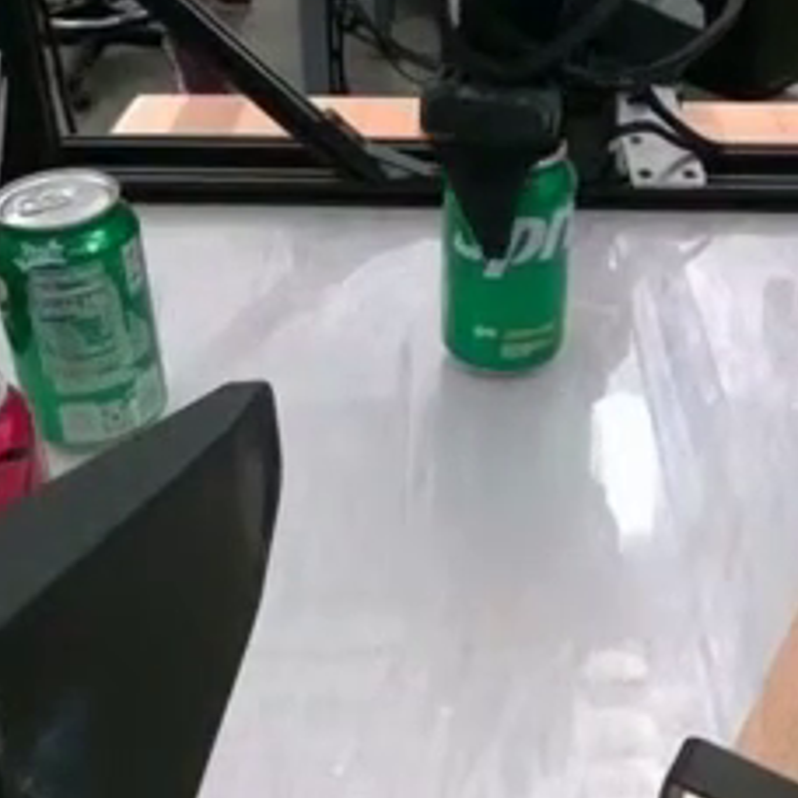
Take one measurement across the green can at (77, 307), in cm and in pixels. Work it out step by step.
Physical size ≈ 6.5 cm
Edge pixels: (6, 325), (149, 289)
Size in the image = √((149 - 6)² + (325 - 289)²) = 147 px
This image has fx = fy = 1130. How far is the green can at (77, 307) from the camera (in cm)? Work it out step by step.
Depth = focal length × physical size / size in the image = 1130 × 6.5 / 147 = 50.0 cm
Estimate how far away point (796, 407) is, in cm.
60.9
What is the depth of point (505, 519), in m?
0.532
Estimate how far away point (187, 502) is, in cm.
8.5
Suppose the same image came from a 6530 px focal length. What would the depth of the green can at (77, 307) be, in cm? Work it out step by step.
Depth = focal length × physical size / size in the image = 6530 × 6.5 / 147 = 288.7 cm
